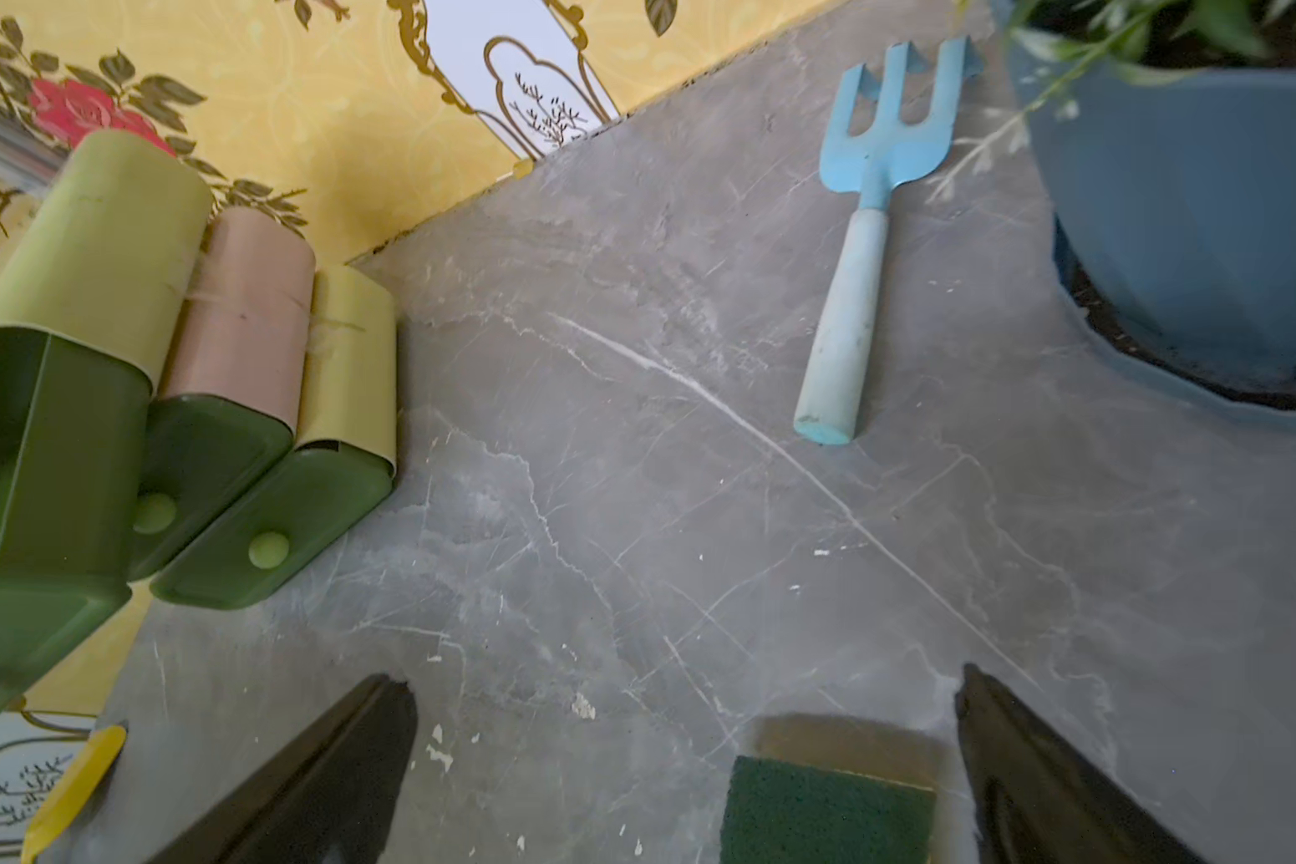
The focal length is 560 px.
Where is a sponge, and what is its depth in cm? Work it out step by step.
Location: (808, 823)
Edge pixels: (724, 817), (929, 834)
Size in pixels = √((929 - 724)² + (834 - 817)²) = 206 px
True size ≈ 6.6 cm
Distance = focal length · true size / size in pixels = 560 · 6.6 / 206 = 17.9 cm
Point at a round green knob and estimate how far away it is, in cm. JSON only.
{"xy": [267, 548], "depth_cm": 40.9}
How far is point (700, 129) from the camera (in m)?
0.410
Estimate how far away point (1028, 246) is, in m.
0.242
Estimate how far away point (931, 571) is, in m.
0.211
